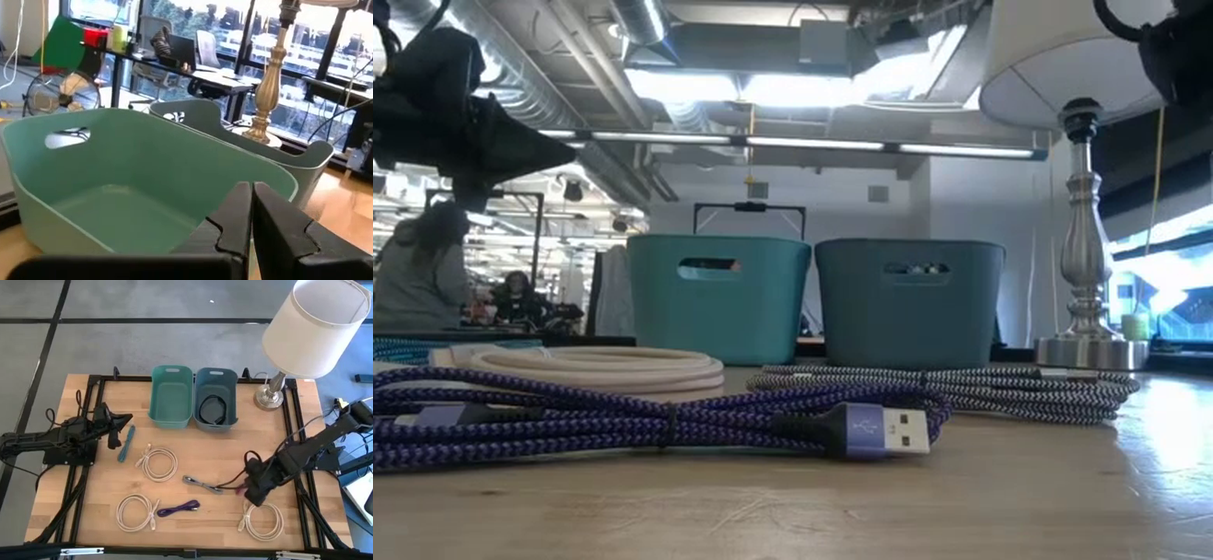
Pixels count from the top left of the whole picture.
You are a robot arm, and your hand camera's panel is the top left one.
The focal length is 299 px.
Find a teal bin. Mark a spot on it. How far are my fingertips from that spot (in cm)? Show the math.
Where the fingertips would meet: pixel (248, 195), depth: about 11.0 cm
Teal bin: pixel (122, 182), depth: about 44.7 cm
Ahead = object depth - fingertip depth = 44.7 - 11.0 = 33.7 cm
Right of the fingertips: about -15.9 cm
Down from the fingertips: about 3.9 cm
Straight-line distance = sqrt(ahead^2 + right^2 + down^2) = sqrt(33.7^2 + (-15.9)^2 + 3.9^2) = 37.5 cm
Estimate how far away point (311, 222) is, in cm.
7.3
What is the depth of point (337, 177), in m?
0.69
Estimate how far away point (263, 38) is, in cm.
333.3
